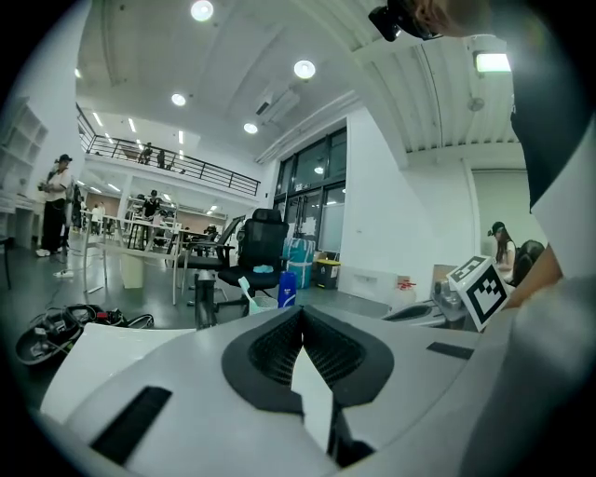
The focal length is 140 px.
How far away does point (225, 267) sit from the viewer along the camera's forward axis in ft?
4.016

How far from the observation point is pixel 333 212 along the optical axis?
137.06 inches

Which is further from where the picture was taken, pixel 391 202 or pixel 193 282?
pixel 391 202

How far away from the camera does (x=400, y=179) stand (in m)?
2.037

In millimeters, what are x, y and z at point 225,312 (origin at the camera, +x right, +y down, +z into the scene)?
(-664, 685, 1109)

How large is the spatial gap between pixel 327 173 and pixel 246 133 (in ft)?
13.047

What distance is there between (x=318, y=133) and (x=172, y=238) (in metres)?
4.938

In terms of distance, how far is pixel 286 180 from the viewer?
5.297 metres

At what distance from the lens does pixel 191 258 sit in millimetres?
1260

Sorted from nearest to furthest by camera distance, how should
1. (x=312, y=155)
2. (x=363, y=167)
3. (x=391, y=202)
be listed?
(x=391, y=202), (x=363, y=167), (x=312, y=155)

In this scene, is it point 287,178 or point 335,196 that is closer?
point 335,196

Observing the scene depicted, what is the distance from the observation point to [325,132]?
3.822 m

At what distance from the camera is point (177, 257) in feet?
3.587

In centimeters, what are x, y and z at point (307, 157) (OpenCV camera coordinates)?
(31.7, -282.1, 459.1)

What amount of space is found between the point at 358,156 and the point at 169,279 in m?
4.164

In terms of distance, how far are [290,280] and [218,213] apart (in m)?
7.806

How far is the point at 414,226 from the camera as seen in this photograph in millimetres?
1838

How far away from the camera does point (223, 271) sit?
3.538 ft

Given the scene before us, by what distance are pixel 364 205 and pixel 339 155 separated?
209.1cm

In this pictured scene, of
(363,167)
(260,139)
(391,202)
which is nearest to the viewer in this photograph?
(391,202)

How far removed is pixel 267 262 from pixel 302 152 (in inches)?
191.82

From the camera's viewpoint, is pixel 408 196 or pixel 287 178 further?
pixel 287 178

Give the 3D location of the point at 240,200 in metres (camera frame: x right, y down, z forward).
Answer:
(-2.370, -1.500, 5.411)
